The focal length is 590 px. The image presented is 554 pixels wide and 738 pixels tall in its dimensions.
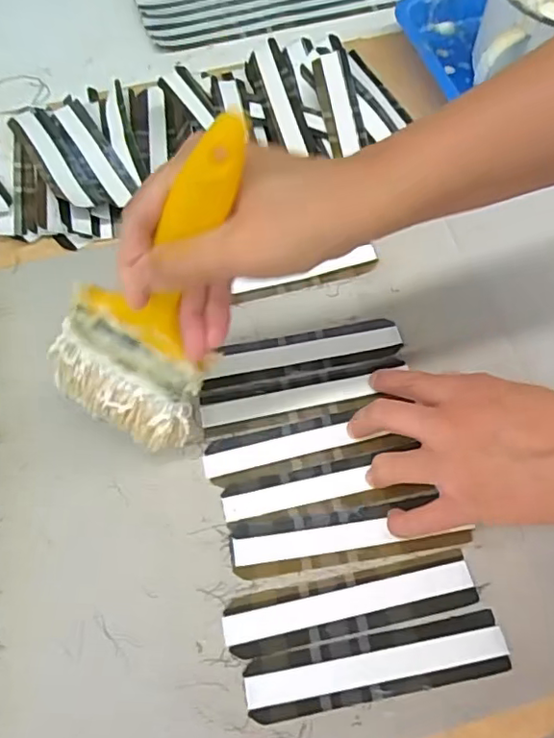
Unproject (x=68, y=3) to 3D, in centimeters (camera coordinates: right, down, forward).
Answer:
(-20.5, -36.0, 57.9)

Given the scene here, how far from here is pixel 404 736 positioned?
304 mm

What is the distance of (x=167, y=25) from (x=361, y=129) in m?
0.237

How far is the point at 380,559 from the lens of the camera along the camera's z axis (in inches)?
13.64

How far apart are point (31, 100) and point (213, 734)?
52.5 centimetres

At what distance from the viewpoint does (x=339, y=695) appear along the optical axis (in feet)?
1.028

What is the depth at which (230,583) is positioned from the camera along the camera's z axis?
1.117 ft

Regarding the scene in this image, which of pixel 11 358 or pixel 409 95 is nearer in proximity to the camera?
pixel 11 358

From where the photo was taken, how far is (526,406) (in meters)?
0.312

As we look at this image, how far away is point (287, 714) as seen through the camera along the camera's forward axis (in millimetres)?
309

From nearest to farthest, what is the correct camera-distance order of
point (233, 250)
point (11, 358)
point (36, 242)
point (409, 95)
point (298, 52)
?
point (233, 250)
point (11, 358)
point (36, 242)
point (298, 52)
point (409, 95)

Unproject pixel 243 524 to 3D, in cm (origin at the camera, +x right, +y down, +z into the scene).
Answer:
(-2.0, 9.4, 35.5)

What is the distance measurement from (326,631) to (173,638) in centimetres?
8.5

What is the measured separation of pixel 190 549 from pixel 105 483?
6.8 centimetres

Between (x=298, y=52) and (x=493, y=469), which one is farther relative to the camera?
(x=298, y=52)

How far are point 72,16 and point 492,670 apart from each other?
25.31 inches

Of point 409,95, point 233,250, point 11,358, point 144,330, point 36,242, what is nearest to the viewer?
point 233,250

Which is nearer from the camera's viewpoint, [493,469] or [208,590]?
[493,469]

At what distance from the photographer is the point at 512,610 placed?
331 millimetres

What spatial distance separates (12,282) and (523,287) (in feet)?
1.255

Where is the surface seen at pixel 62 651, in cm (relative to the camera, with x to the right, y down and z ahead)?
(-11.8, 15.5, 32.3)

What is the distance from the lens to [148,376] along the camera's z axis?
0.319 meters

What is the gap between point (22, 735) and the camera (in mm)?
305
